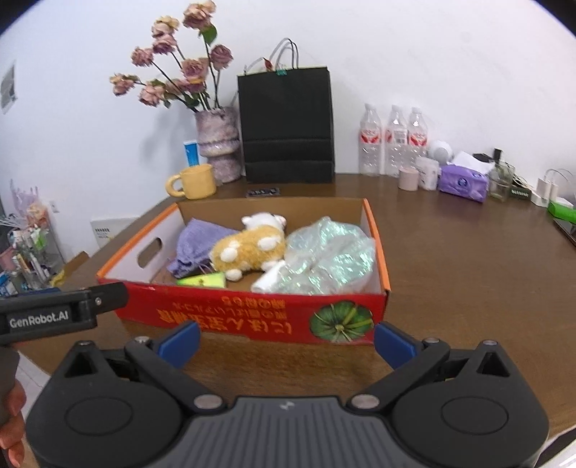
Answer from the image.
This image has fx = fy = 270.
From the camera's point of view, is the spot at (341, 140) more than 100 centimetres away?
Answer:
no
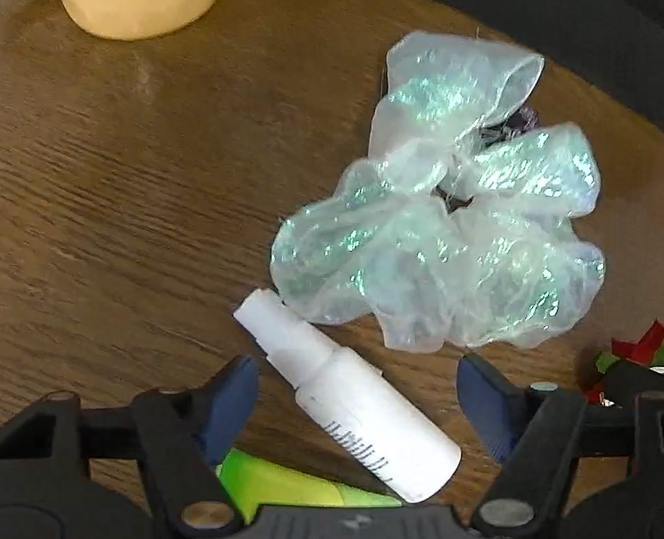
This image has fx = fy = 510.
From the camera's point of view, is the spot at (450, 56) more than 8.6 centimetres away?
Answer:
yes
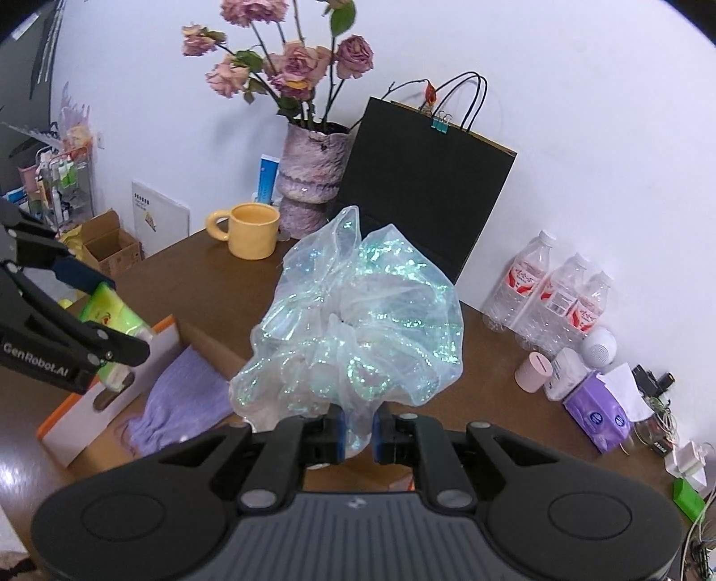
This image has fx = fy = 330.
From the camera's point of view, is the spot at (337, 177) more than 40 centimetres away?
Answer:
yes
